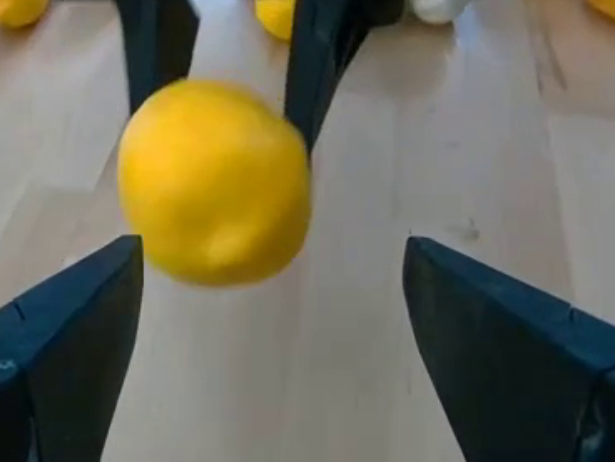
1. Which side of the image, right or left, is farther from the yellow lemon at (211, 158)?
1: left
2: right
2: right
2. Relative to the yellow lemon, is steering to the right a move away from or toward it?
1: toward
2: away from
2: away from
